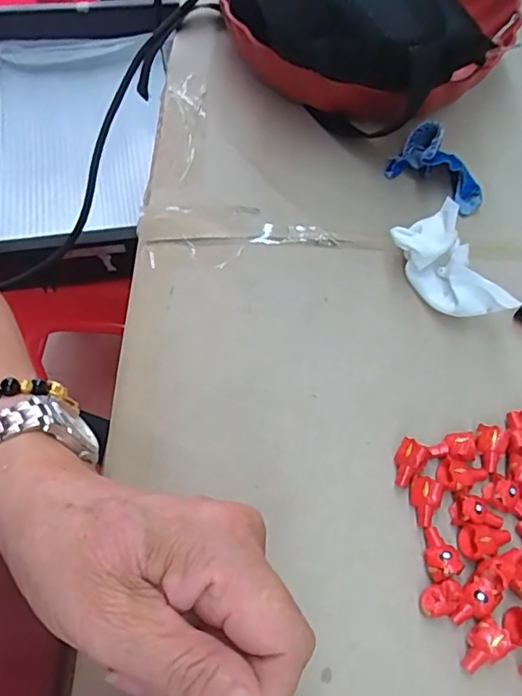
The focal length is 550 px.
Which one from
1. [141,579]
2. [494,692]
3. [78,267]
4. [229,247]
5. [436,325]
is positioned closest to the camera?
[141,579]

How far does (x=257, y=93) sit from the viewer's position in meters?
0.459

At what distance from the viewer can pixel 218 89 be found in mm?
459

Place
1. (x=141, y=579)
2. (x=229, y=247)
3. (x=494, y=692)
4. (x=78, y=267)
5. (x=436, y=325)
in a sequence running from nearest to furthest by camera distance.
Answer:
1. (x=141, y=579)
2. (x=494, y=692)
3. (x=436, y=325)
4. (x=229, y=247)
5. (x=78, y=267)

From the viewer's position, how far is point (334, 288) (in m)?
0.356

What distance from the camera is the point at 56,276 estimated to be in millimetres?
661

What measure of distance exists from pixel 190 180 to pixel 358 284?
0.145m

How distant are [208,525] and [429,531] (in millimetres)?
145

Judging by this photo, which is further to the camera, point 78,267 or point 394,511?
point 78,267

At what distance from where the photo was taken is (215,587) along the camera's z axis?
0.164m

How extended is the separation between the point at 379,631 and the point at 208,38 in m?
0.476

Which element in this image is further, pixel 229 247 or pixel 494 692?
pixel 229 247

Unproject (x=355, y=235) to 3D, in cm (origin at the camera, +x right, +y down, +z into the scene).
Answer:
(6.4, -7.5, 37.7)

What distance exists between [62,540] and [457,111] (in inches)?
18.29

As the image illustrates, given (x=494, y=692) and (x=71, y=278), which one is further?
(x=71, y=278)

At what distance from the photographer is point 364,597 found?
0.258 meters

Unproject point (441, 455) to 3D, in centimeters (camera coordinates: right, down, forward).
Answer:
(9.7, 5.8, 29.1)

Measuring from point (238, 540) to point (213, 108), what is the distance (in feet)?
1.210

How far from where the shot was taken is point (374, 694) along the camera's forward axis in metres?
0.236

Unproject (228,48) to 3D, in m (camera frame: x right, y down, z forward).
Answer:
(-0.027, -0.249, 0.482)

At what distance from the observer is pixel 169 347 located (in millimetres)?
329

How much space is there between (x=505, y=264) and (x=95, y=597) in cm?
33.2

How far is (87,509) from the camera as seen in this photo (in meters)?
0.179
